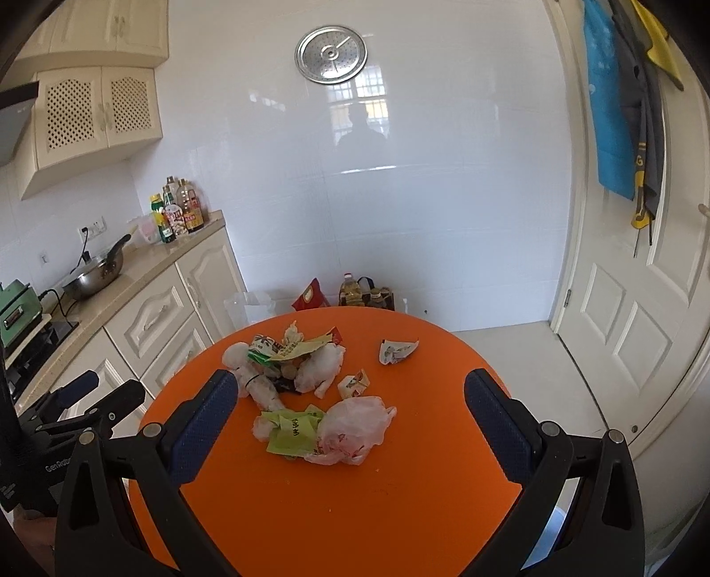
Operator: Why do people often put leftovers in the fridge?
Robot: The cold slows down the growth of bacteria, so the food stays safe to eat for longer.
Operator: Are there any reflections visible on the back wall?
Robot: Yes, the glossy wall reflects a bright window and a dark silhouette of a person.
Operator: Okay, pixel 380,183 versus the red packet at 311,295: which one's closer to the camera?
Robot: pixel 380,183
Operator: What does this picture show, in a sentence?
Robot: It shows crumpled bags and wrappers on an orange round table in a kitchen, seen between a pair of dark gripper jaws.
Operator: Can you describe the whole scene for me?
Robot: A round orange table stands in a kitchen with a pile of crumpled plastic bags and wrappers on it, and dark gripper jaws reach in from both sides. On the left are cream cabinets and a counter with a pan and some bottles. Behind the table is a shiny white wall, and on the right is a white door with things hanging on it.
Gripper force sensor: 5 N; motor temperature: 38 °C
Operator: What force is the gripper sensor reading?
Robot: The gripper force sensor reads 5 N.
